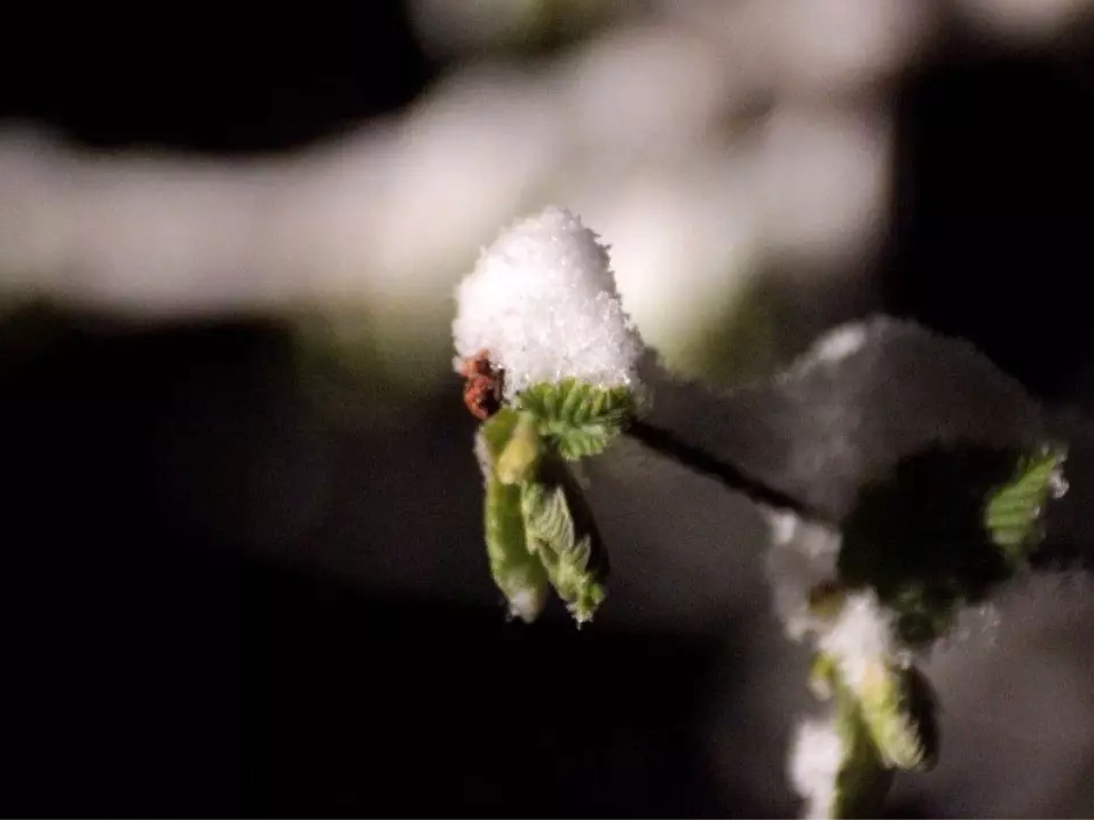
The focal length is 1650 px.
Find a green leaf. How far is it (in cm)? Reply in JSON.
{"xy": [944, 530], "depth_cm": 12.0}
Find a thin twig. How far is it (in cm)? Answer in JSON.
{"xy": [715, 468], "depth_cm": 11.4}
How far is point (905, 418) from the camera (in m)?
0.138
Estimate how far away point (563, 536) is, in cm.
10.6
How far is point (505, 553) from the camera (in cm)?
11.1
